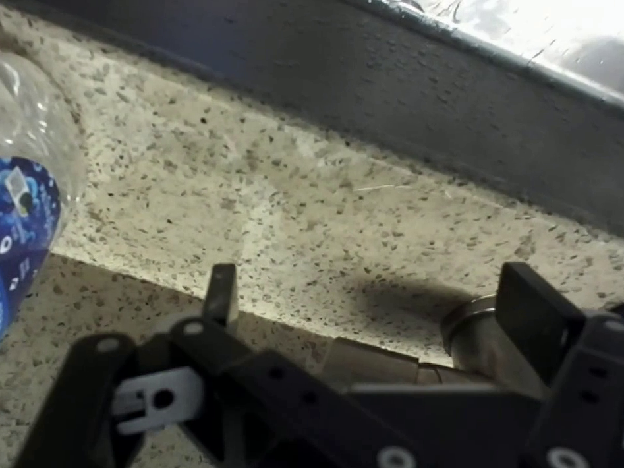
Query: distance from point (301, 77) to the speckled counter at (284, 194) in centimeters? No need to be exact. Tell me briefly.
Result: Looks like 5 cm.
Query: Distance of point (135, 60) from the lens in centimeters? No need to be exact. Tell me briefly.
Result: Somewhere near 17 cm.
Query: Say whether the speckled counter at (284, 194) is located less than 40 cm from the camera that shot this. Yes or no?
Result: Yes
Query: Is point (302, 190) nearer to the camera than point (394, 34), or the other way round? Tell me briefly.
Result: Point (302, 190), I think.
